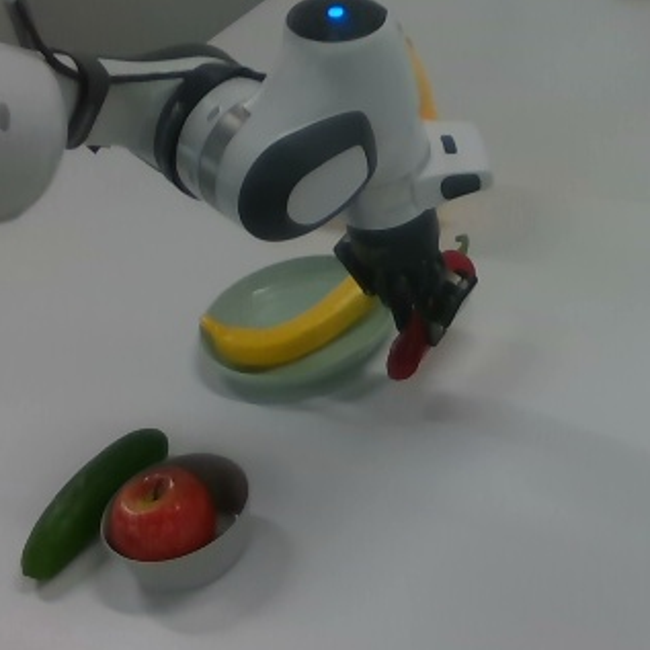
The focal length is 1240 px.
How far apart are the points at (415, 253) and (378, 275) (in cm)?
6.7
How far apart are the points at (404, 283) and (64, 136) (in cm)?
39.0
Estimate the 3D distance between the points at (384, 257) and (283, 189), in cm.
17.7
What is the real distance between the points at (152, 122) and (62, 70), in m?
0.093
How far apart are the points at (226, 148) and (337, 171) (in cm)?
7.6
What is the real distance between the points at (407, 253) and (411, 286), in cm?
5.2
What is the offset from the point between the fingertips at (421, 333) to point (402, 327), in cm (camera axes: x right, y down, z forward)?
-1.6, -0.6, -0.3
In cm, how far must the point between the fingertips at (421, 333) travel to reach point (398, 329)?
2.1
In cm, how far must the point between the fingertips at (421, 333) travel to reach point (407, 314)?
2.2
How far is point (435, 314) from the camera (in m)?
1.072
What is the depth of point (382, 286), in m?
1.067
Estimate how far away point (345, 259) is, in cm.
108.0
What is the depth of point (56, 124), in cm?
68.8
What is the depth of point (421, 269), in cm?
102.3
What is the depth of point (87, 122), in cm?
83.8
